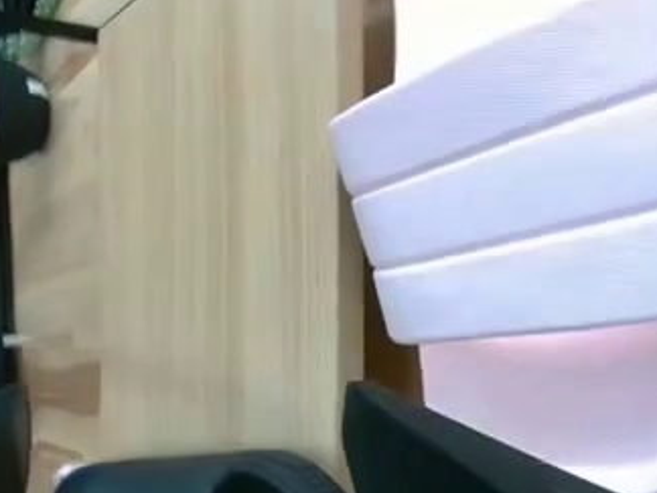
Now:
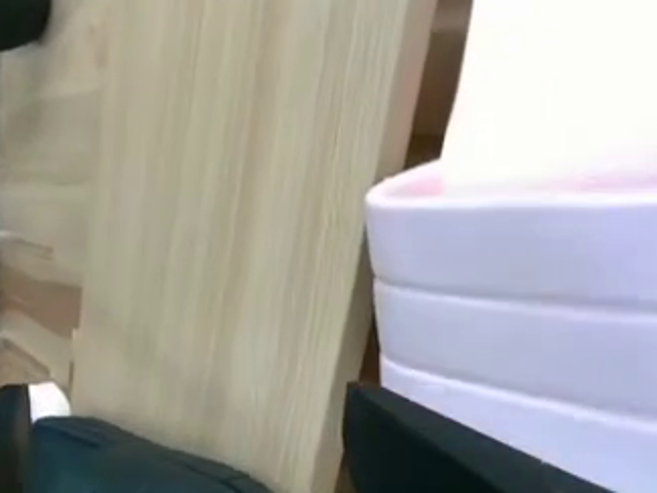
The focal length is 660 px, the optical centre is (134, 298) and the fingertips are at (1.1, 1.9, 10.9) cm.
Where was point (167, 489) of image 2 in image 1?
[194, 472]
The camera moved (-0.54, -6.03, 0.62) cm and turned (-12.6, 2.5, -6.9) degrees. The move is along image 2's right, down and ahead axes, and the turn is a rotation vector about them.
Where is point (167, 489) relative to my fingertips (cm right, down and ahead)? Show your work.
In image 1: (194, 472)
Lens distortion: small
With the camera's turn undone = (194, 472) rotated by (12.6, -2.5, 6.9) degrees = (152, 327)
Shift in y = 327 − 489 = -162 px
Pixels from centre = 327 − 298 = 29 px
Depth = (focal length × move down − pixels from centre × move ahead) / shift = (660 × (-6.03) − 29 × 0.62) / (-162) = (-3979.8 − 17.98) / (-162) = -3997.78 / (-162) = 24.7 cm
Right of the camera = (x − centre x) × depth / focal length = (167 − 134) × 24.7 / 660 = 1.2 cm
Down from the camera = (y − centre y) × depth / focal length = (489 − 298) × 24.7 / 660 = 7.1 cm
From the fingertips = (right, down, depth) − fingertips = (1.2, 7.1, 24.7) − (1.1, 1.9, 10.9) = (0.1, 5.2, 13.8) cm
Is that point where the fingertips would close? no
